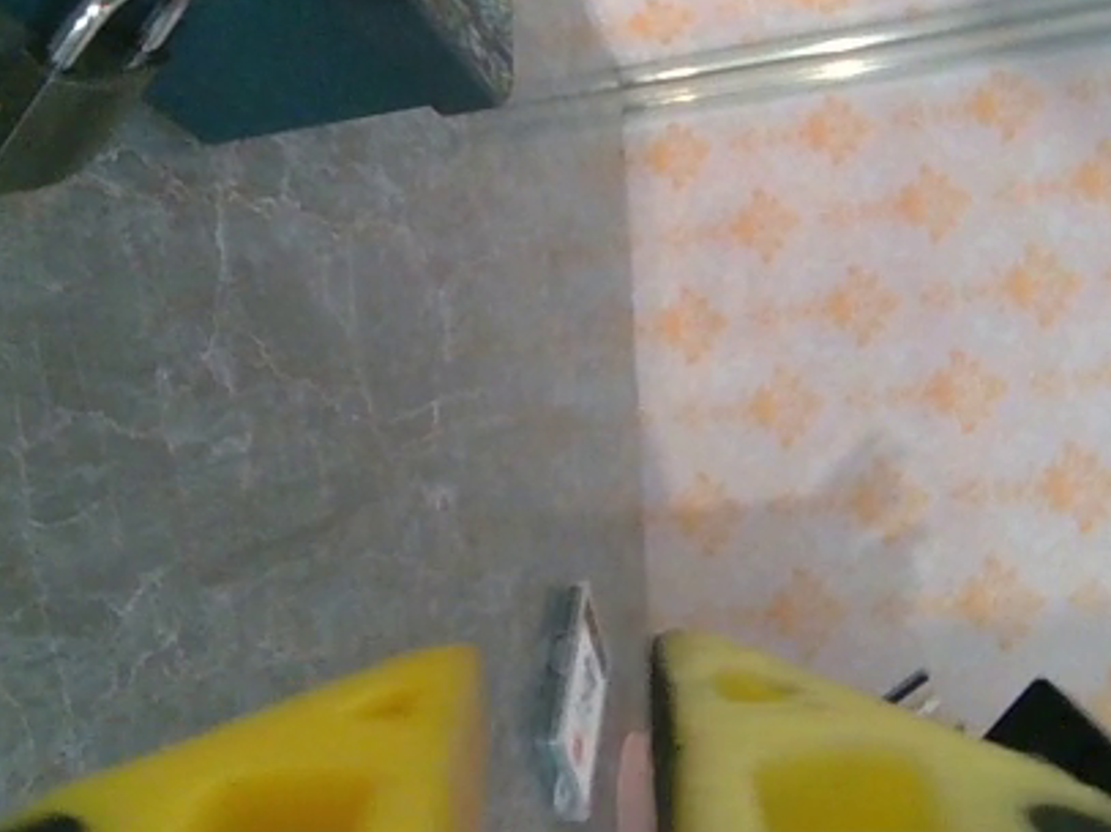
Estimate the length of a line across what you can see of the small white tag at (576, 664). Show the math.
Physical span ≈ 10.2 cm
Edges: (557, 817), (587, 582)
Span in the image = sqrt((587 - 557)^2 + (817 - 582)^2) = 237 px
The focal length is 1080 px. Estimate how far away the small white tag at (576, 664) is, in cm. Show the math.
Depth = focal length * physical span / span in the image = 1080 * 10.2 / 237 = 46.5 cm
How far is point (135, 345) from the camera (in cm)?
22.3
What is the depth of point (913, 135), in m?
0.807
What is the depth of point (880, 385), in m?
0.756
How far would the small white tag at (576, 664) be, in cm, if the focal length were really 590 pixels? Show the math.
Depth = focal length * physical span / span in the image = 590 * 10.2 / 237 = 25.4 cm
